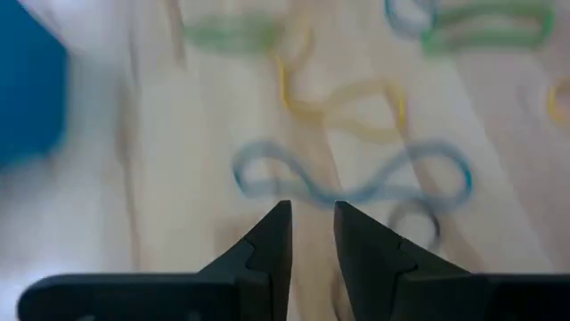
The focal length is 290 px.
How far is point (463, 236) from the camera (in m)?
0.16
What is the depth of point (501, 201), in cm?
15.7
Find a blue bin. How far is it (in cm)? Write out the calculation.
Location: (32, 53)
Opposite edges: (33, 19), (33, 155)
Apparent size = 155 - 19 = 136 px
Actual size ≈ 10.9 cm
Depth = focal length × actual size / apparent size = 290 × 10.9 / 136 = 23.2 cm
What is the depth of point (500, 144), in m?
0.17
